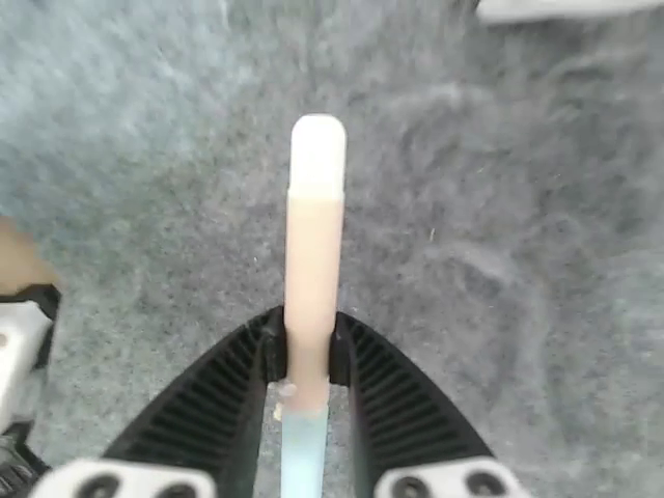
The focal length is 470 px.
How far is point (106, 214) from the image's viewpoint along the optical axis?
6.02 inches

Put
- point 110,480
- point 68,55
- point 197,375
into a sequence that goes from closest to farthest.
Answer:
point 110,480 < point 197,375 < point 68,55

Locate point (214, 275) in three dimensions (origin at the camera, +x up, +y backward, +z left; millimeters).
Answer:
(-9, -159, 43)

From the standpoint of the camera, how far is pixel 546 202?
150 millimetres

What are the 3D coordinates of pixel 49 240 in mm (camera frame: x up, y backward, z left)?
(3, -155, 97)

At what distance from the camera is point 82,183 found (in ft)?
0.49

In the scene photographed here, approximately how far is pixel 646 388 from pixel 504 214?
0.282ft

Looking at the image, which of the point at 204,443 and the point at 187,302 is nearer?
the point at 204,443

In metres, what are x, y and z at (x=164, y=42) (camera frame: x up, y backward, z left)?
(0.061, -0.138, 0.052)

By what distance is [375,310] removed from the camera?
6.38 inches

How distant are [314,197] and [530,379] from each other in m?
0.11

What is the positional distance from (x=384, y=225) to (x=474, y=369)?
0.06m

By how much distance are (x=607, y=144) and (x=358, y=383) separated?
0.350ft

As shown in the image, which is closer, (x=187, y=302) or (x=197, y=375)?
(x=197, y=375)

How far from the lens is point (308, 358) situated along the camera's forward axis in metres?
0.13

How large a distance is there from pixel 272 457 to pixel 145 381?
5.6 centimetres

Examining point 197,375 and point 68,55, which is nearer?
point 197,375

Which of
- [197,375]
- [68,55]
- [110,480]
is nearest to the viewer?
[110,480]

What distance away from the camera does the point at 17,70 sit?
5.54 inches

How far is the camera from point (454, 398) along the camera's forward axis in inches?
6.70

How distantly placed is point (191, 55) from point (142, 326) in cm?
9.1

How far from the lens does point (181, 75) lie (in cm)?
14.1

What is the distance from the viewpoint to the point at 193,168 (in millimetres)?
149
